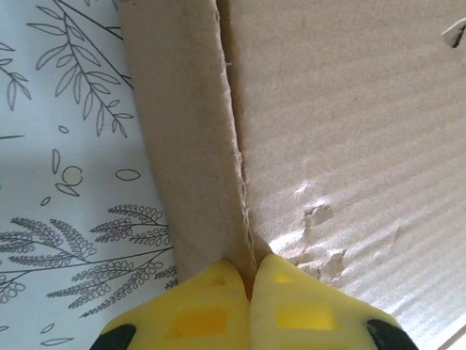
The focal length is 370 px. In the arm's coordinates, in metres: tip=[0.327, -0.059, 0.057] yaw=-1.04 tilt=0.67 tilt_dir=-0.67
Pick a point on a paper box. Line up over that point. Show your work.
Paper box: pixel (363, 90)
Going straight down, the gripper lands at: (205, 247)
Gap right in the picture ≈ 0.035 m
Gap up in the picture ≈ 0.046 m
Picture right, in the arm's axes = (cos(yaw), sin(yaw)) = (cos(-1.04), sin(-1.04)) = (0.506, -0.862)
Picture up, in the arm's axes = (-sin(yaw), cos(yaw)) = (0.862, 0.506)
Move = gap right * picture right + gap up * picture up = 0.035 * (0.506, -0.862) + 0.046 * (0.862, 0.506) = (0.057, -0.007) m
New position = tip + move = (0.327, -0.059) + (0.057, -0.007) = (0.384, -0.066) m
Length of the move = sqrt(0.057^2 + (-0.007)^2) = 0.057 m
Lined up already (within 0.02 m)? 0.057 >= 0.02, so no
